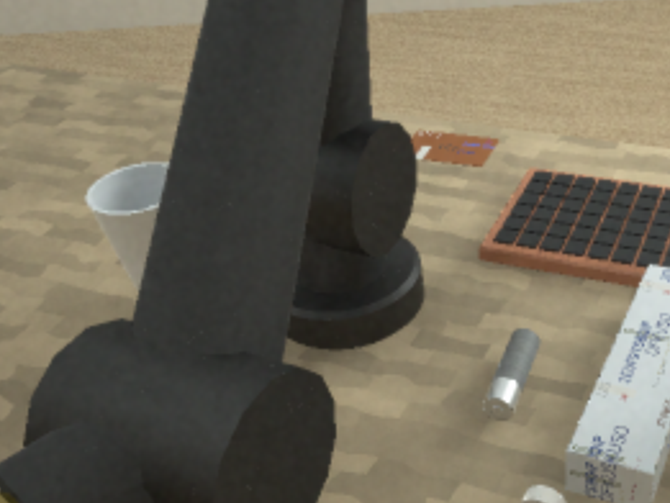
I need to know: is the card at (x=453, y=147) nearer the camera than the surface at (x=386, y=70) is?
[A] Yes
[B] No
-> [A] Yes
Is the distance from the camera to the surface at (x=378, y=332) greater than the distance to the surface at (x=96, y=288)?
[A] Yes
[B] No
-> [B] No
Can you tell how far the surface at (x=391, y=286) is from the camera?
[A] 51 inches
[B] 35 inches
[C] 24 inches
[D] 74 inches
-> [C] 24 inches
